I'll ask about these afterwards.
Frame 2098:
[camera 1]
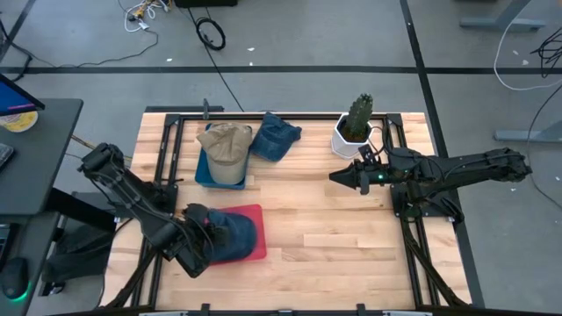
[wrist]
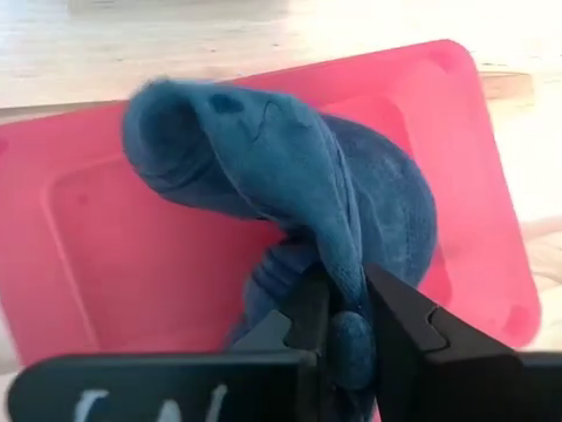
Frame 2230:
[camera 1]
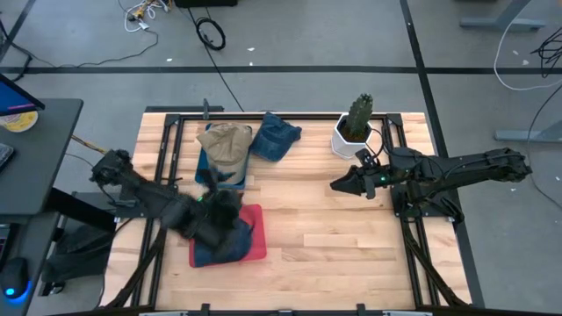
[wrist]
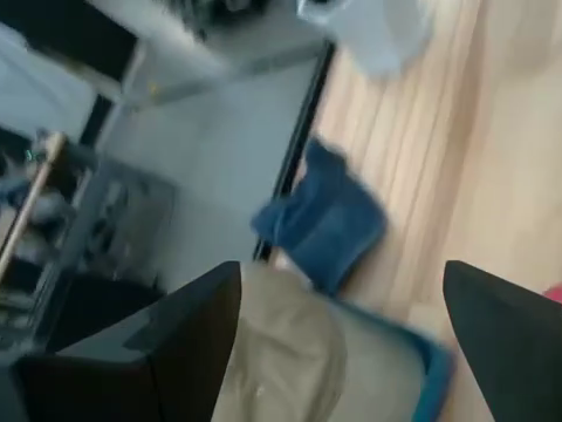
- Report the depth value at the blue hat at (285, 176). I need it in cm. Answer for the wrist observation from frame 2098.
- Around 10.0 cm
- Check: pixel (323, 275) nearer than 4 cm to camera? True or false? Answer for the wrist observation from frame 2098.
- False
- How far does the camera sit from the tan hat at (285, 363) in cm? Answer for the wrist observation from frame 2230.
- Around 35.4 cm
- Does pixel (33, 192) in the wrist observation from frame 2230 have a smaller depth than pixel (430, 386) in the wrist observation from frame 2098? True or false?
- False
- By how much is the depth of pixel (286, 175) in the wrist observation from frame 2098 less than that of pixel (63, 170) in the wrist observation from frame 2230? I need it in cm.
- 244.4 cm
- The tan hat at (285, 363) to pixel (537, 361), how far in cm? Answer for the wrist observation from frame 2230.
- Around 31.4 cm
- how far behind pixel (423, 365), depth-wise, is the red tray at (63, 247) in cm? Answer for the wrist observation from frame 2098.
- Around 16.1 cm
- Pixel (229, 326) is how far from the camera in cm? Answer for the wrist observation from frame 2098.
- Around 24.5 cm
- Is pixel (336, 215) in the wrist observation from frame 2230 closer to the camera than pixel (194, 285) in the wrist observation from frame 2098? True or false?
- False
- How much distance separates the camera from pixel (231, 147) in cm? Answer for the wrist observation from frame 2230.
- Around 255.3 cm
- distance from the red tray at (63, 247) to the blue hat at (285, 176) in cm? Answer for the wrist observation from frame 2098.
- Around 17.4 cm
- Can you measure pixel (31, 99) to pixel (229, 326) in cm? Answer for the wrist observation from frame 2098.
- Around 17.3 cm
